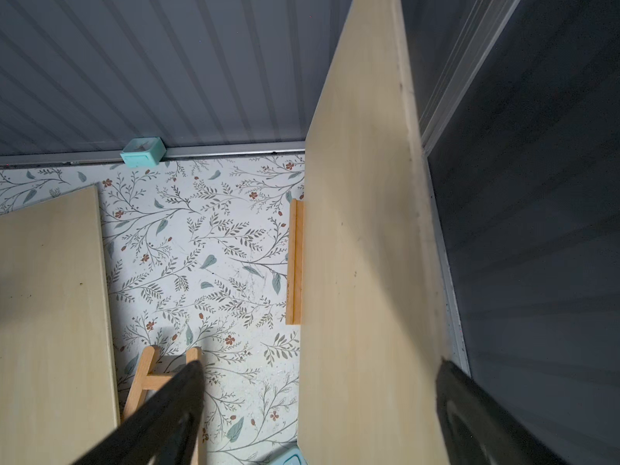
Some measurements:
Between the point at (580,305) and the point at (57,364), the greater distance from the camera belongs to the point at (57,364).
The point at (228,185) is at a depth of 53.2 cm.
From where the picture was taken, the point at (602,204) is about 21.3 cm away.
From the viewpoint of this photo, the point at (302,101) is 46.9 cm away.
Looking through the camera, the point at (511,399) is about 33.4 cm away.
